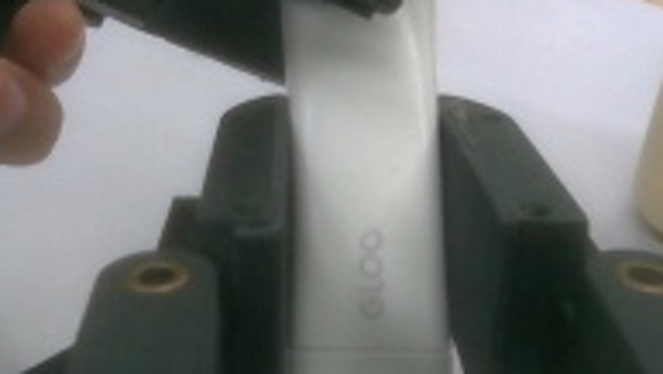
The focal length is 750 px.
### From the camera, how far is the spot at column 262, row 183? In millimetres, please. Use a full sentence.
The spot at column 262, row 183 lies at roughly 72 millimetres from the camera.

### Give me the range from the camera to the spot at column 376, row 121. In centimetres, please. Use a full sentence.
The camera is separated from the spot at column 376, row 121 by 8 centimetres.

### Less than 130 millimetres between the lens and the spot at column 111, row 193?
No.

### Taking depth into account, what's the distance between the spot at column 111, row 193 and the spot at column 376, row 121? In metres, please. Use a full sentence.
The real-world distance between the spot at column 111, row 193 and the spot at column 376, row 121 is approximately 0.21 metres.

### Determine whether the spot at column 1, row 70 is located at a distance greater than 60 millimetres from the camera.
Yes.

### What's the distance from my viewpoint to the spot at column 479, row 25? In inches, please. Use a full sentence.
Seen from the camera, the spot at column 479, row 25 lies at a depth of 16 inches.

